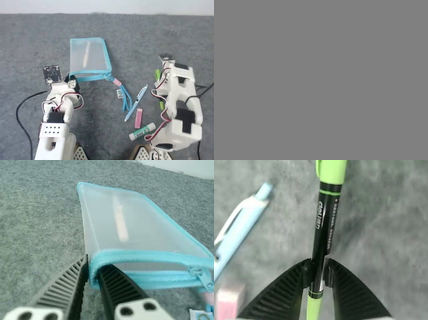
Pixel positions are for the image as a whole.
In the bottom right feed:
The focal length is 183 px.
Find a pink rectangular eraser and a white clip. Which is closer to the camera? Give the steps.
Pink rectangular eraser: pixel (227, 303), depth ≈ 14.4 cm
White clip: pixel (233, 215), depth ≈ 11.6 cm
Comparison: 11.6 < 14.4
Answer: white clip
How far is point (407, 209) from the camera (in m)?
0.11
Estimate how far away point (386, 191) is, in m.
0.11
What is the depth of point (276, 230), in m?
0.13
